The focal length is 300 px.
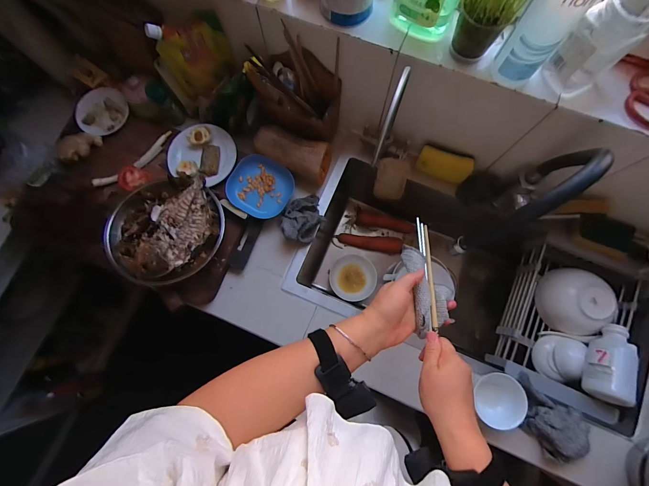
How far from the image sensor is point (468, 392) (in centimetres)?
36.2

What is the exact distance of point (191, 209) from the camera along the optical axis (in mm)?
631

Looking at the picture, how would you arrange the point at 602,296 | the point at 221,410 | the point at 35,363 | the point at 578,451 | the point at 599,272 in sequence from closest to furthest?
1. the point at 221,410
2. the point at 578,451
3. the point at 602,296
4. the point at 599,272
5. the point at 35,363

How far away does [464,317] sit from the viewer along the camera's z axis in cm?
93.4

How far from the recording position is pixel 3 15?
56.0 centimetres

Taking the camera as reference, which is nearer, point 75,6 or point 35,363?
point 75,6

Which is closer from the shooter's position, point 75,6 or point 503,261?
point 75,6

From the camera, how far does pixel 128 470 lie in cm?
17.1

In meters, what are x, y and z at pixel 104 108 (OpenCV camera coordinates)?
(-0.508, -0.311, 0.696)

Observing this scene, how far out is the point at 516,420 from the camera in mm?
559

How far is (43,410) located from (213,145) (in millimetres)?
1105

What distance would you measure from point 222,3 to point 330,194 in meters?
0.395

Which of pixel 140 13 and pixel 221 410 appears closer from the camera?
pixel 221 410

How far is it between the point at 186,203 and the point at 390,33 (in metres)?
0.494

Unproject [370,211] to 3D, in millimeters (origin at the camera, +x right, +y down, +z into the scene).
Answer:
(131, -92, 879)

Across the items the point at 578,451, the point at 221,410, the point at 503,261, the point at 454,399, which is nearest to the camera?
the point at 221,410

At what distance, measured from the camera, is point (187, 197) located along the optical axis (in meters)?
0.634

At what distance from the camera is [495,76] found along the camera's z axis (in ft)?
1.499

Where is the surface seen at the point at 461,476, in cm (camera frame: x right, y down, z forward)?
(13.9, 23.7, 30.7)

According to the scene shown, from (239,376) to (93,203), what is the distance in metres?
0.644

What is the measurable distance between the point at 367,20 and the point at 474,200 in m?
0.430

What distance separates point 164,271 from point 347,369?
16.82 inches

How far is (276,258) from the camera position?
2.181 ft
